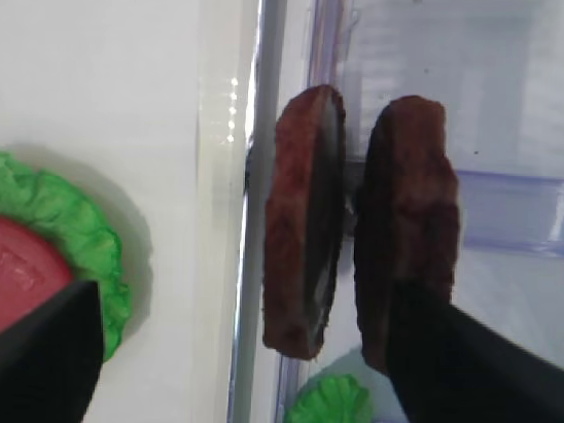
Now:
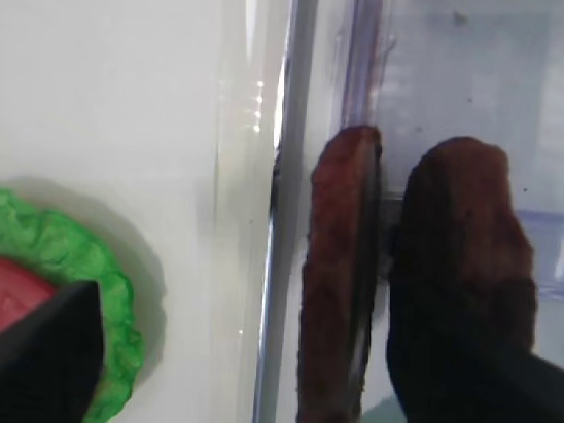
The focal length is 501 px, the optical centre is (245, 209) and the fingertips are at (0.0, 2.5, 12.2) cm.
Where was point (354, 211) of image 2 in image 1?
[309, 153]
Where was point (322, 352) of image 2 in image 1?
[282, 274]
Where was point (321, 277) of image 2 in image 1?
[280, 209]
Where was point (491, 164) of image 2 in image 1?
[430, 114]
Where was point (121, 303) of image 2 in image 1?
[110, 256]
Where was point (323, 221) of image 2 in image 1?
[283, 162]
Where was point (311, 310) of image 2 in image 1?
[272, 238]
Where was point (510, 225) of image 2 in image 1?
[441, 163]
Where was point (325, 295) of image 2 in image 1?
[283, 225]
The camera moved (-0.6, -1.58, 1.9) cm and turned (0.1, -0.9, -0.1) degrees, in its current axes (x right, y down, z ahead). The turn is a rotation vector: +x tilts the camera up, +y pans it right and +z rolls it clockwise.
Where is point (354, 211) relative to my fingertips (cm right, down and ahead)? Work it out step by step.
In image 1: (309, 153)
Lens distortion: small
With the camera's turn undone = (309, 153) rotated by (-0.1, 0.9, 0.1) degrees = (317, 154)
Shift in y = 154 − 211 = -57 px
Pixels from centre = 154 − 209 = -55 px
Depth = (focal length × move down − pixels from centre × move ahead) / shift = (501 × (-1.58) − (-55) × 1.9) / (-57) = (-791.58 − (-104.5)) / (-57) = -687.08 / (-57) = 12.1 cm
Right of the camera = (x − centre x) × depth / focal length = (354 − 245) × 12.1 / 501 = 2.6 cm
Down from the camera = (y − centre y) × depth / focal length = (211 − 209) × 12.1 / 501 = 0.0 cm
Offset = (right, down, depth) − fingertips = (2.6, 0.0, 12.1) − (0.0, 2.5, 12.2) = (2.6, -2.5, -0.1) cm
Is that point where the fingertips would close? no
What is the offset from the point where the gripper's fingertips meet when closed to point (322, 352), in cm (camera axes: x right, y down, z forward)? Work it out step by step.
In image 1: (282, 274)
Lens distortion: small
With the camera's turn undone = (282, 274) rotated by (-0.1, 0.9, 0.1) degrees = (290, 275)
Shift in y = 275 − 352 = -77 px
Pixels from centre = 275 − 209 = 66 px
Depth = (focal length × move down − pixels from centre × move ahead) / shift = (501 × (-1.58) − 66 × 1.9) / (-77) = (-791.58 − 125.4) / (-77) = -916.98 / (-77) = 11.9 cm
Right of the camera = (x − centre x) × depth / focal length = (322 − 245) × 11.9 / 501 = 1.8 cm
Down from the camera = (y − centre y) × depth / focal length = (352 − 209) × 11.9 / 501 = 3.4 cm
Offset = (right, down, depth) − fingertips = (1.8, 3.4, 11.9) − (0.0, 2.5, 12.2) = (1.8, 0.9, -0.3) cm
Is that point where the fingertips would close? yes
